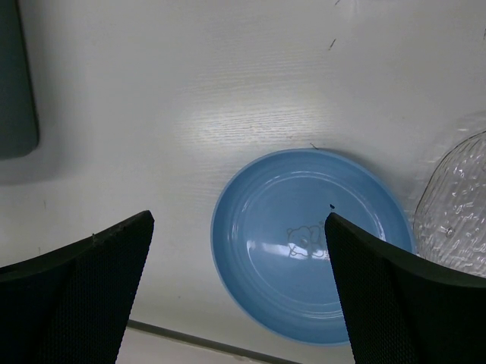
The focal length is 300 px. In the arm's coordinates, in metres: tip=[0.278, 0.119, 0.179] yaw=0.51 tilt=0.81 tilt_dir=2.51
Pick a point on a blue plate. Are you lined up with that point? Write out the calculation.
Blue plate: at (305, 243)
Spot straight below the gripper: (309, 177)
Gap right in the image: about -0.004 m
Gap up in the image: about -0.070 m
Image right, in the arm's axes = (cos(yaw), sin(yaw)) = (cos(0.51), sin(0.51)) = (0.873, 0.488)
Image up, in the arm's axes = (-sin(yaw), cos(yaw)) = (-0.488, 0.873)
Move = gap right * image right + gap up * image up = -0.004 * (0.873, 0.488) + (-0.070) * (-0.488, 0.873) = (0.031, -0.063) m
New position = tip + move = (0.278, 0.119) + (0.031, -0.063) = (0.309, 0.056) m
Distance to move = sqrt(0.031^2 + (-0.063)^2) = 0.070 m
Lined up (within 0.02 m)? 0.070 >= 0.02, so no
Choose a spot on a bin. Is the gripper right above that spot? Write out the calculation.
Bin: at (15, 91)
Spot straight below the gripper: (309, 177)
Gap right in the image: about -0.403 m
Gap up in the image: about 0.099 m
Image right, in the arm's axes = (cos(yaw), sin(yaw)) = (cos(0.51), sin(0.51)) = (0.873, 0.488)
Image up, in the arm's axes = (-sin(yaw), cos(yaw)) = (-0.488, 0.873)
Move = gap right * image right + gap up * image up = -0.403 * (0.873, 0.488) + 0.099 * (-0.488, 0.873) = (-0.400, -0.110) m
New position = tip + move = (0.278, 0.119) + (-0.400, -0.110) = (-0.122, 0.009) m
Distance to move = sqrt((-0.400)^2 + (-0.110)^2) = 0.415 m
Lined up (within 0.02 m)? 0.415 >= 0.02, so no
